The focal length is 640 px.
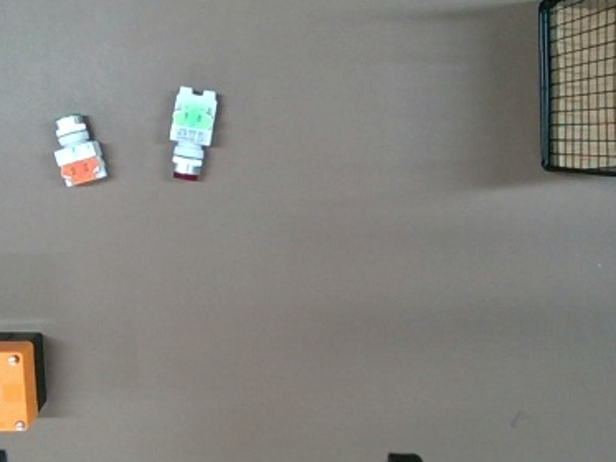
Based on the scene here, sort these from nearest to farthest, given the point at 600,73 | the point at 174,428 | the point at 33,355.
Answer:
the point at 600,73, the point at 33,355, the point at 174,428

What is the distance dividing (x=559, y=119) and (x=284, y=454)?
42.3 centimetres

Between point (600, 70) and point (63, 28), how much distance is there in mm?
466

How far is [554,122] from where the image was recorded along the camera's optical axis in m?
0.630

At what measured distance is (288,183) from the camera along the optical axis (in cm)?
61.9

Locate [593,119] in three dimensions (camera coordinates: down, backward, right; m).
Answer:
(-0.094, -0.571, 0.239)

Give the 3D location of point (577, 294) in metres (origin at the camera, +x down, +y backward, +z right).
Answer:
(0.064, -0.667, 0.266)

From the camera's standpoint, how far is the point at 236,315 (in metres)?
0.631

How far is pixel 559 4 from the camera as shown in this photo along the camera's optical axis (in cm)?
60.3

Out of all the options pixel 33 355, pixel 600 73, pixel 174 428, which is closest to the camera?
pixel 600 73

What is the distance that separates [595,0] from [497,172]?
0.545 feet

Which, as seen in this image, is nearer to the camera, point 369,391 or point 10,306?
point 10,306

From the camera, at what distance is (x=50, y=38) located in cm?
57.5

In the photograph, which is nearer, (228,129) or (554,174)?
(228,129)

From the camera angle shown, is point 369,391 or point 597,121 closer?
point 597,121

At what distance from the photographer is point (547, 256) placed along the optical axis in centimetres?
65.8

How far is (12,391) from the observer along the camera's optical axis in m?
0.558

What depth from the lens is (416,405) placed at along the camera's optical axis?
66.5cm

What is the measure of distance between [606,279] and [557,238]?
0.222 feet

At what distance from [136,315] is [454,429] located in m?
0.347

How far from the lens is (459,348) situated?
0.661 m

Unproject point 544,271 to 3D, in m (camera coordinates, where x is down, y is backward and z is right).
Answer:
(0.041, -0.660, 0.231)

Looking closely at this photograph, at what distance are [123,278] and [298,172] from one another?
0.199 m
